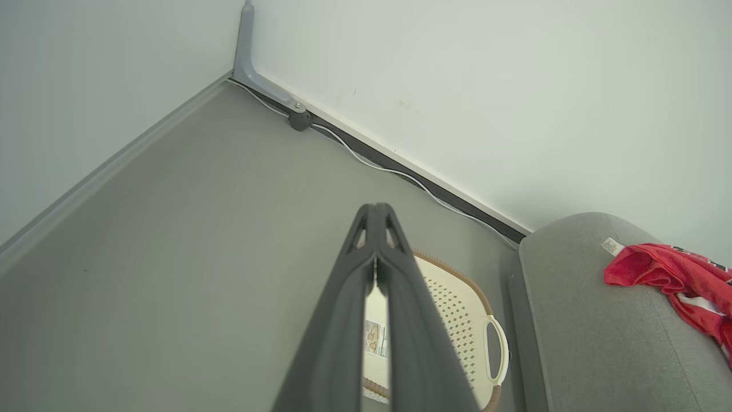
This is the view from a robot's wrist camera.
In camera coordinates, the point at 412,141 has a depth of 72.4 cm.
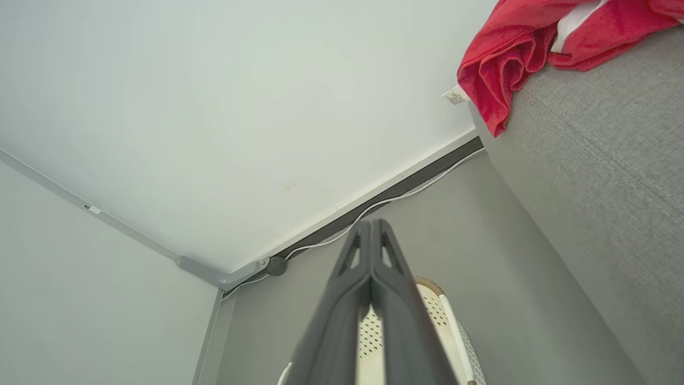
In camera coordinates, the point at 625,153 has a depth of 18.7 cm.
